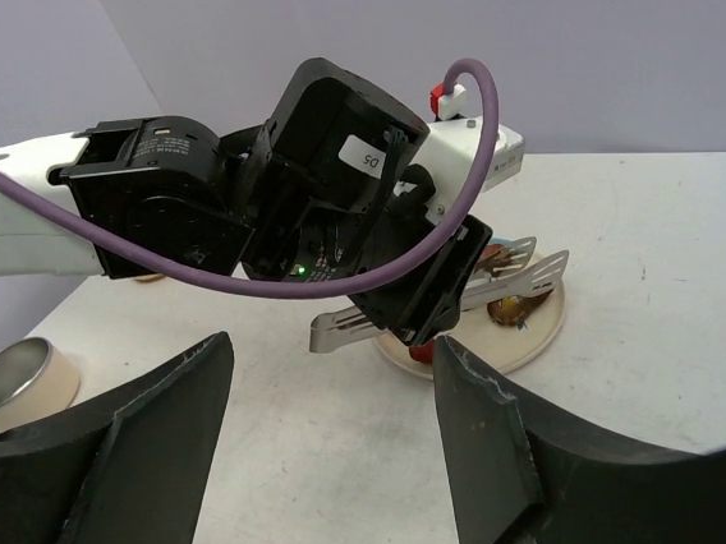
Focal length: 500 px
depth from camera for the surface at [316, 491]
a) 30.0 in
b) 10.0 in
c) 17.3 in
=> c
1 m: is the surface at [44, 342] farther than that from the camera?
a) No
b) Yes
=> a
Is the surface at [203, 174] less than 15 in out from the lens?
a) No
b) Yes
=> b
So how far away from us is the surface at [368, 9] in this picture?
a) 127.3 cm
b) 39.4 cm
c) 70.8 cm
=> c
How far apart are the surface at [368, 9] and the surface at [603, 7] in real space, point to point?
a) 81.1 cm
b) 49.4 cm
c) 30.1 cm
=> c
